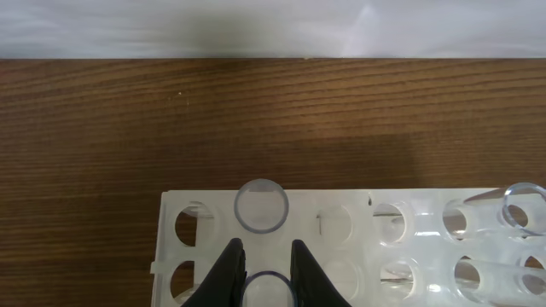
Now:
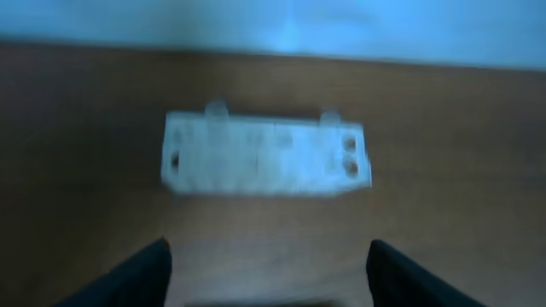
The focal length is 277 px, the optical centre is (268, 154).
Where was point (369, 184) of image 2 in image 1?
hidden
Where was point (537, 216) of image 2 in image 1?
out of view
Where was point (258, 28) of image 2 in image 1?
[316, 22]
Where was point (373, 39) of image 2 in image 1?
[492, 28]
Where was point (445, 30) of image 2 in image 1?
out of view
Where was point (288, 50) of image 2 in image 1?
[358, 54]
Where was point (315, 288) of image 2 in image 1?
out of view
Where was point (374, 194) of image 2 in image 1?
hidden
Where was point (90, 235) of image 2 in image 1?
out of view
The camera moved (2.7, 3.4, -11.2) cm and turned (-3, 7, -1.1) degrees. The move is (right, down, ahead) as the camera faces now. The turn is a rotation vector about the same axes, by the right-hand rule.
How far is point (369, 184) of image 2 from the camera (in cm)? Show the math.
In image 1: hidden, so can't triangulate
Depth by eye ≈ 34.5 cm
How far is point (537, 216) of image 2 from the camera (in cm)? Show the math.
In image 1: out of view, so can't triangulate
Depth by eye ≈ 37.6 cm
